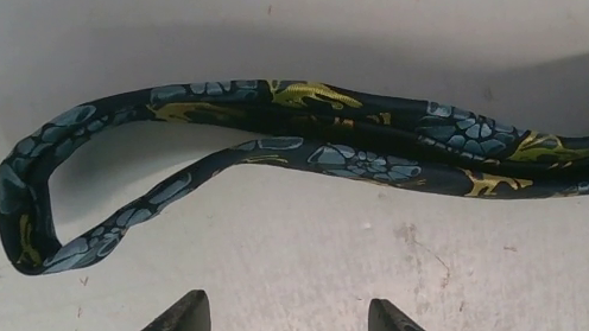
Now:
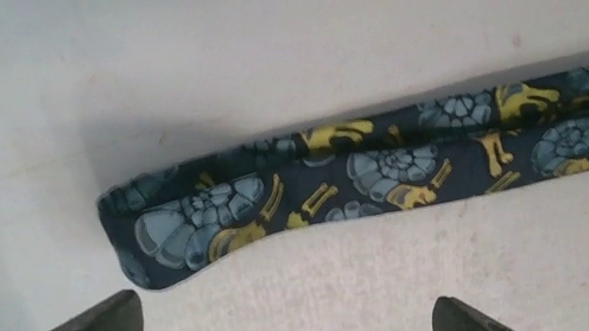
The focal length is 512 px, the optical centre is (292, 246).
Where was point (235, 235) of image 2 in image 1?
out of view
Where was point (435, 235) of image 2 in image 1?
[416, 308]
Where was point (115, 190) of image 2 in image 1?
moved
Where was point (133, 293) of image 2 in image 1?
on the gripper
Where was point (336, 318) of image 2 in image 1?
out of view
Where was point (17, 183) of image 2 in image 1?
out of view
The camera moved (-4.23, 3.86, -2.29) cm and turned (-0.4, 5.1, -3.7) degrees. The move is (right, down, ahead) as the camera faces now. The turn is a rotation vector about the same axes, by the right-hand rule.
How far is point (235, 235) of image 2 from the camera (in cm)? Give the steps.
Match in image 1: out of view, so can't triangulate
Depth by eye ≈ 22.2 cm
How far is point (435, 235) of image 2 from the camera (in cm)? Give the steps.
Match in image 1: (416, 308)
Lens distortion: small
Without the rotation = (416, 308) rotated by (0.4, -5.1, 3.7) degrees = (365, 310)
Shift in y = 310 - 235 = 75 px
Pixels from centre = 310 - 246 = 64 px
Depth = (focal length × move down - pixels from centre × move ahead) / shift = (512 × 3.86 - 64 × (-2.29)) / 75 = (1976.32 - (-146.56)) / 75 = 2122.88 / 75 = 28.3 cm
